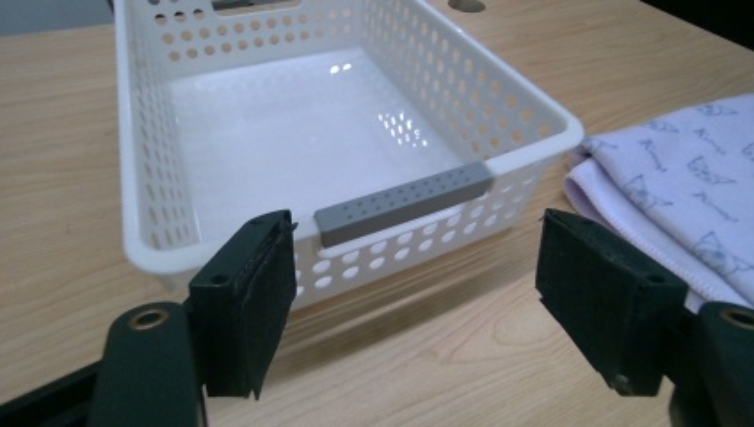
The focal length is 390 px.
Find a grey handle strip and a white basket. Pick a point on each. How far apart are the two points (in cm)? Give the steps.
Grey handle strip: at (377, 210), depth ≈ 15.1 cm
White basket: at (299, 105), depth ≈ 33.3 cm
Offset across the image ≈ 11.4 cm
Depth offset = 33.3 - 15.1 = 18.2 cm
Straight-line distance = sqrt(offset across the image^2 + depth offset^2) = sqrt(11.4^2 + 18.2^2) = 21.5 cm
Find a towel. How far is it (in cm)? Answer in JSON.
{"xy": [660, 177], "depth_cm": 25.9}
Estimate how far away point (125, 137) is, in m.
0.173
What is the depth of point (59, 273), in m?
0.220
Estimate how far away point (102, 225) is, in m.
0.244
